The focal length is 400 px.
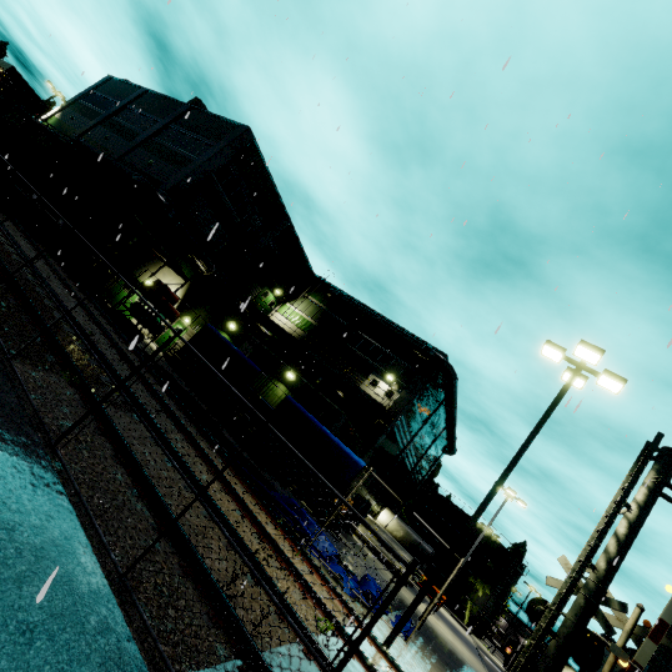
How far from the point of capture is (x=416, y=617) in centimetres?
2058

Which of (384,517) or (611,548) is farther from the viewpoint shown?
(384,517)

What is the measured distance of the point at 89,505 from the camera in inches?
189

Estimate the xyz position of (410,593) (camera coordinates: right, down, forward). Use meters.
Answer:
(5.52, 19.13, 30.87)

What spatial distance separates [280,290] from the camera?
127 ft

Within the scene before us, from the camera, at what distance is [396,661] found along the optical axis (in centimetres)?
939

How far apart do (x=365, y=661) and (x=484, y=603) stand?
216 feet

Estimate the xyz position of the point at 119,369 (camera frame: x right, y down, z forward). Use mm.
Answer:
(-6509, 951, 12021)

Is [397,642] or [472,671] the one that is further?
[472,671]

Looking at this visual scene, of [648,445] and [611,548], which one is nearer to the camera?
[611,548]

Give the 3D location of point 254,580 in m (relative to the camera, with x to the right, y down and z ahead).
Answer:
(-1.35, 3.98, 6.76)

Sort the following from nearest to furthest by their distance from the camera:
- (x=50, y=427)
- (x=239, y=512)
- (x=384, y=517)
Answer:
(x=50, y=427) < (x=239, y=512) < (x=384, y=517)

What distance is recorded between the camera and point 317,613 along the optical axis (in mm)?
8505

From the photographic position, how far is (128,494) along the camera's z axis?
560cm

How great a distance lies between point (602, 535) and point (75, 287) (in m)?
21.8

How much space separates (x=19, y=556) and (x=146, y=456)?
161 inches

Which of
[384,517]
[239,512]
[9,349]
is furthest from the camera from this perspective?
[384,517]

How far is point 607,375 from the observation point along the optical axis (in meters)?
12.2

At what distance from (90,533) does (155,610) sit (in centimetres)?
107

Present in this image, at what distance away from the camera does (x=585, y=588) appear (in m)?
10.2

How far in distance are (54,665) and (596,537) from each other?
11.7 m

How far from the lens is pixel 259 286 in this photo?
36.2 meters

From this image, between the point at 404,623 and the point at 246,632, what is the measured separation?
751 centimetres
